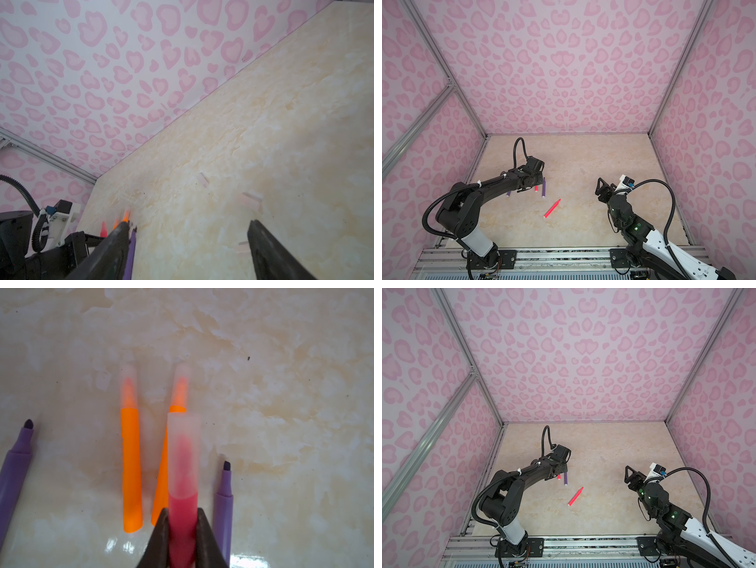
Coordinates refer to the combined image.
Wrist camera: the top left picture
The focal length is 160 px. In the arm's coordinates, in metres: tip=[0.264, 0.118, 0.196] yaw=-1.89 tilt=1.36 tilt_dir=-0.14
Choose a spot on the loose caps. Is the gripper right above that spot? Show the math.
Loose caps: pixel (251, 202)
Where the gripper would land: (283, 276)
Error right in the image ≈ -0.011 m
Error up in the image ≈ 0.093 m
Image right, in the arm's axes = (cos(yaw), sin(yaw)) = (cos(-1.89), sin(-1.89)) = (-0.314, -0.949)
Image up, in the arm's axes = (-sin(yaw), cos(yaw)) = (0.949, -0.314)
Move = error right × image right + error up × image up = -0.011 × (-0.314, -0.949) + 0.093 × (0.949, -0.314) = (0.092, -0.019) m
New position = tip + move = (0.264, 0.118) + (0.092, -0.019) = (0.356, 0.099) m
Length of the move = √(0.092² + (-0.019)²) = 0.094 m
Lined up (within 0.02 m)? 0.094 ≥ 0.02, so no
